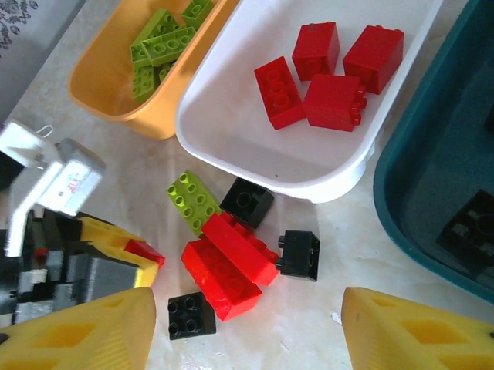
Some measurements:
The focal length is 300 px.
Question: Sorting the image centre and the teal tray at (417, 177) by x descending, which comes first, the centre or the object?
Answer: The object

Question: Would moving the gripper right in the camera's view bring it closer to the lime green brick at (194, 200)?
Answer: No

